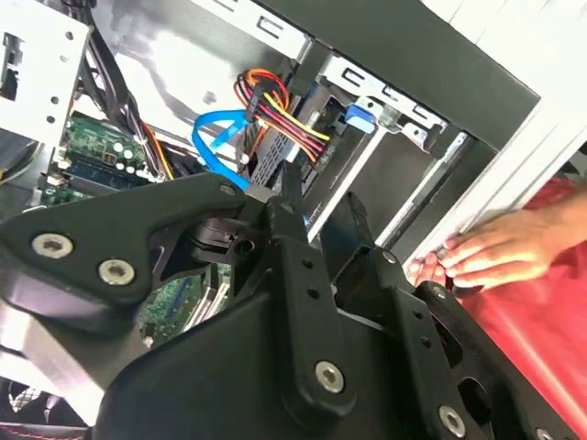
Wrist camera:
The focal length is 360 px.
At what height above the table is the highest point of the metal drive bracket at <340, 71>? 6.8 inches
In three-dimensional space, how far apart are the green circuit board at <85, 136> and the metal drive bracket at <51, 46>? 7.2 inches
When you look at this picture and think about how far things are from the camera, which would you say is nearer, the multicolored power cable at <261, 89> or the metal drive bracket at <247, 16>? The metal drive bracket
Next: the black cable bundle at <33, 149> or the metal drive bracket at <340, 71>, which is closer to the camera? The metal drive bracket
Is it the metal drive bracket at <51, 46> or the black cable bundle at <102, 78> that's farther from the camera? The black cable bundle
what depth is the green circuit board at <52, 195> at 13.5 inches
